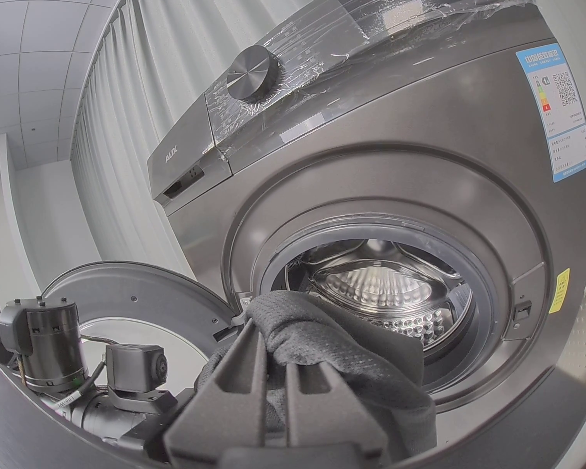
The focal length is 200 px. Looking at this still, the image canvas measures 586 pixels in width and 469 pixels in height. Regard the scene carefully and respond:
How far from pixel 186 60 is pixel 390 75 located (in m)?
1.131

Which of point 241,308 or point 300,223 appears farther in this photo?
point 241,308

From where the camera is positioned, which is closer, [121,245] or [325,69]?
[325,69]

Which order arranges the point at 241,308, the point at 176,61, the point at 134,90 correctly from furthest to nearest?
the point at 134,90 > the point at 176,61 > the point at 241,308

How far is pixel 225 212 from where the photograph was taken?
26.2cm

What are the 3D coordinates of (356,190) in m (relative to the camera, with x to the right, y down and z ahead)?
(0.062, -0.041, 0.187)

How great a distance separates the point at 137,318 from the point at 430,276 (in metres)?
0.626

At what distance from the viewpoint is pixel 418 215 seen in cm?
17.1

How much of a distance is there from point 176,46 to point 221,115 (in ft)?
3.707

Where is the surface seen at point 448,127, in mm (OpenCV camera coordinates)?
(125, -79, 123)

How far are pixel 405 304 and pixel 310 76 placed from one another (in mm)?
566

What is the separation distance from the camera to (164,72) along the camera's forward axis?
77.6cm

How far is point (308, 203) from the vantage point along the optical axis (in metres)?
0.215

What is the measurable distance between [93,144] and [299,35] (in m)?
2.818

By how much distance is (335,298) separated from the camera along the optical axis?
599 millimetres

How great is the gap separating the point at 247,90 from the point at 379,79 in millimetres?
119

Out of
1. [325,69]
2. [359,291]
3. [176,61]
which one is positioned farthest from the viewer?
[176,61]

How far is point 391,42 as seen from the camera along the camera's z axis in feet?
0.345

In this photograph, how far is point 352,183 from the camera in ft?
0.607

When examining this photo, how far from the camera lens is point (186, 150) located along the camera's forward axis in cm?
24.2

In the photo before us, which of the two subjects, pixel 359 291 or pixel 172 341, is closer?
pixel 172 341

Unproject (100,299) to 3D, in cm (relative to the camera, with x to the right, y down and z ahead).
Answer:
(-28.4, 10.9, 21.8)

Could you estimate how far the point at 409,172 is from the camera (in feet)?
0.516
